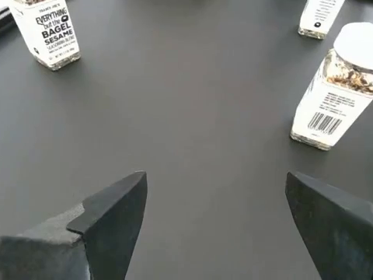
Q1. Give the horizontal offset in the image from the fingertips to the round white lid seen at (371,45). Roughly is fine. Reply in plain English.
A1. 118 mm to the right to line up with the round white lid seen at (371,45).

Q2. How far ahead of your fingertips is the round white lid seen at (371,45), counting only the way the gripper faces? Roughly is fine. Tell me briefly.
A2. 96 mm from the fingertips.

